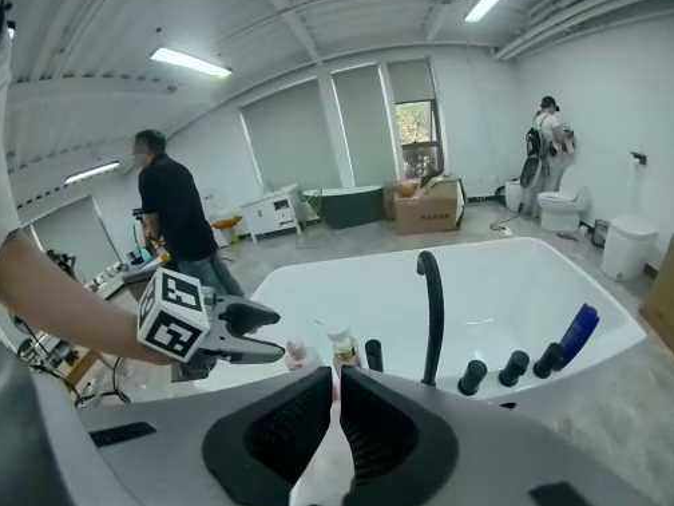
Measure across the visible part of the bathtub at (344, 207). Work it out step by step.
True size: about 98.2 cm
Edges: (320, 209), (382, 205)
Size in pixels = sqrt((382 - 320)^2 + (209 - 205)^2) = 62 px
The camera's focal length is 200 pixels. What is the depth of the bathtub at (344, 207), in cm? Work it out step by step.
Depth = focal length * true size / size in pixels = 200 * 98.2 / 62 = 316.8 cm
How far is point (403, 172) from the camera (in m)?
3.333
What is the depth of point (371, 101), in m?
2.807
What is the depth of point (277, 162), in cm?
341.0
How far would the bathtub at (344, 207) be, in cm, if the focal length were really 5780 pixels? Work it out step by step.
Depth = focal length * true size / size in pixels = 5780 * 98.2 / 62 = 9154.8 cm
